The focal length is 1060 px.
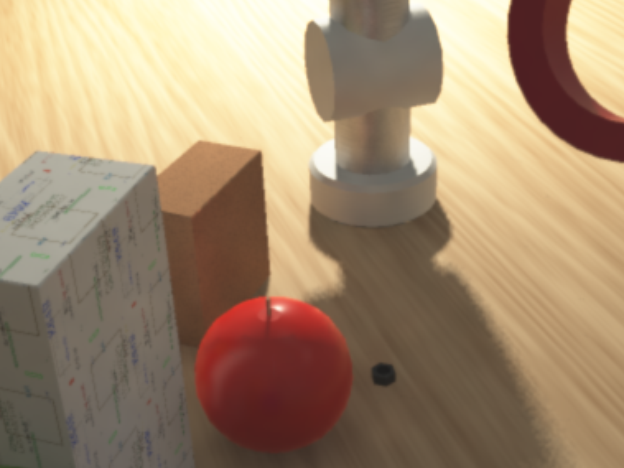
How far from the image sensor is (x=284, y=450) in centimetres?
54.8

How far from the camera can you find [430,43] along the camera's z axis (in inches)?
28.31

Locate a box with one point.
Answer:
(213, 233)

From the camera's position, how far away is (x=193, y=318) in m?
0.64

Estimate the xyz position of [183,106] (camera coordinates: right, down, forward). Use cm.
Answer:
(-11.7, -11.6, 96.3)

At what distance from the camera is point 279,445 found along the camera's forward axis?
0.54 meters

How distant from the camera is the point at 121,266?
0.44 meters

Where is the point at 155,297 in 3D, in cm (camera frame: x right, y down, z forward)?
(-7.2, 2.9, 48.1)

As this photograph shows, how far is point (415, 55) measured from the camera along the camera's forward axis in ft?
2.35

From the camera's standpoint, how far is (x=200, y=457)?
56.8 cm

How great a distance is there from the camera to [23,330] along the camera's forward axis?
397 mm
